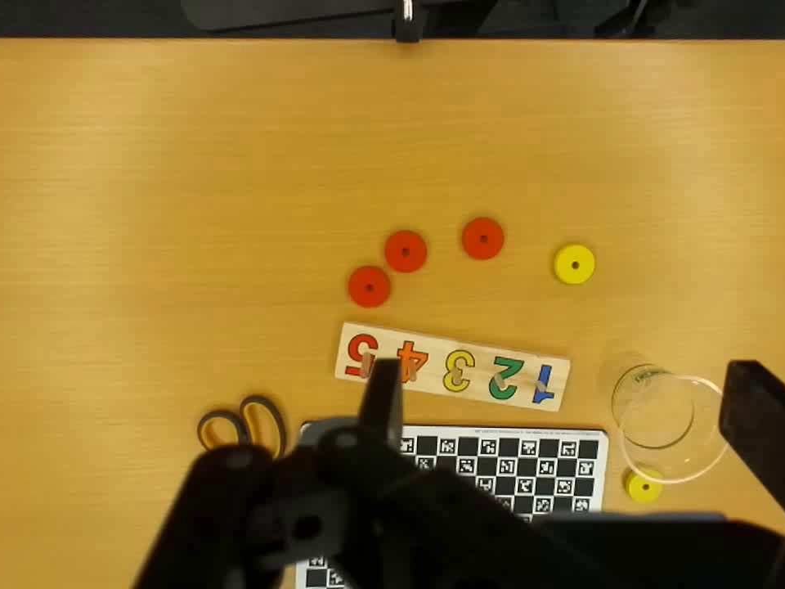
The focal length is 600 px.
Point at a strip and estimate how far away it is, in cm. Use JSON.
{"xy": [433, 369], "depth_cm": 55.3}
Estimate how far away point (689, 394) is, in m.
0.60
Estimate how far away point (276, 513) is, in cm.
10.9
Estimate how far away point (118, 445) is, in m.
0.56
